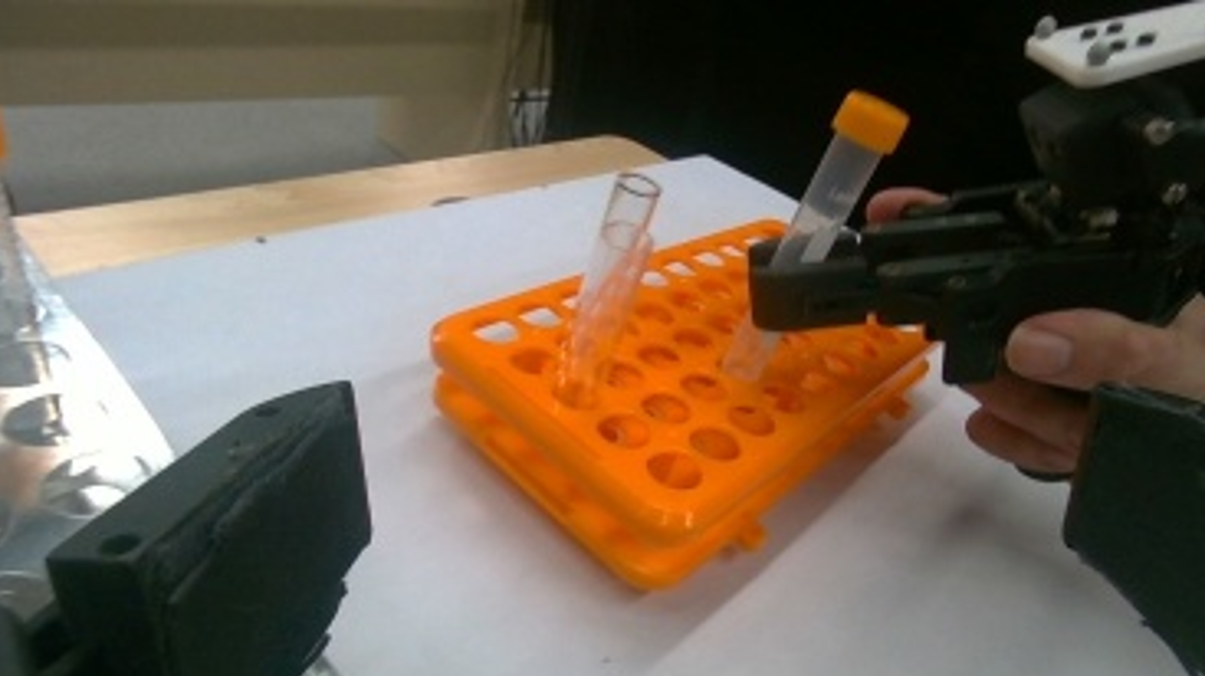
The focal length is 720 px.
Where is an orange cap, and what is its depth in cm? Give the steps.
Pixel: (868, 123)
Opposite edges: (843, 108), (898, 136)
Size in the image = √((898 - 843)² + (136 - 108)²) = 62 px
Physical size ≈ 1.9 cm
Depth = focal length · physical size / size in the image = 720 · 1.9 / 62 = 22.1 cm
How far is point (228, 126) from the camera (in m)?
2.009
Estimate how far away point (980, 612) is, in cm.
27.6
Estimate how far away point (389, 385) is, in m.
0.302
